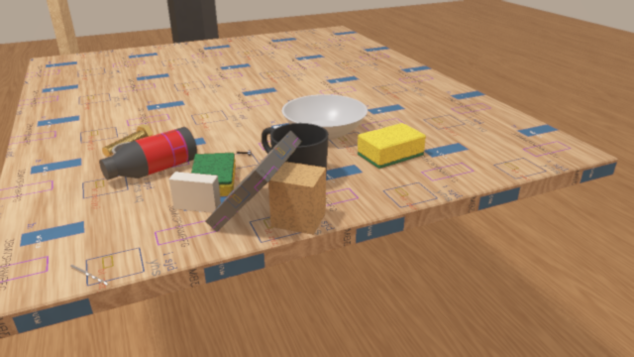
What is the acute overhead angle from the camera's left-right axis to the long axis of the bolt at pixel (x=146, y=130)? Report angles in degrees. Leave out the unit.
61
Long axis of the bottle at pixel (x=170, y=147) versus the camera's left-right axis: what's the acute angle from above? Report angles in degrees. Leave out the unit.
41
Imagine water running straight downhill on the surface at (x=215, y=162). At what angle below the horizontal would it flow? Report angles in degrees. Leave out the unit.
0
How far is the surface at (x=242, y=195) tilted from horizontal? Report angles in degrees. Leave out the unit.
90
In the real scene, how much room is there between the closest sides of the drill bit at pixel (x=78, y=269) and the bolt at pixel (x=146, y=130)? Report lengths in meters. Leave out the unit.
0.25
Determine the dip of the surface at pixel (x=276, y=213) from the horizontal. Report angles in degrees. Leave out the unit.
90
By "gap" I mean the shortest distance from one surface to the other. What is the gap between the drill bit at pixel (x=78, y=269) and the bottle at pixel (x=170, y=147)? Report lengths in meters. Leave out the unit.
0.16
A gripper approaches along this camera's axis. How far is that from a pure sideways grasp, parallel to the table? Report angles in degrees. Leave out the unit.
29
